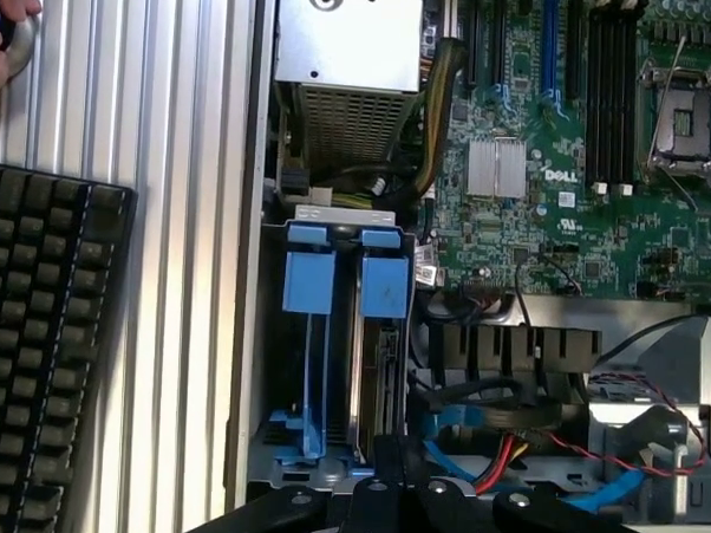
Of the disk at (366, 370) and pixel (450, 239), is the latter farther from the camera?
Yes
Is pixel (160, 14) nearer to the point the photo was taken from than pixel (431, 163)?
No
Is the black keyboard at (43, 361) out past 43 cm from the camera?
No
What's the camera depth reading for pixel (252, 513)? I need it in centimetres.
9.6 cm
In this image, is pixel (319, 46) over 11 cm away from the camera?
Yes
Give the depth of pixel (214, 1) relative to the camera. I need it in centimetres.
36.4 cm
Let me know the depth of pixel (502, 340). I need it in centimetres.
27.3 cm
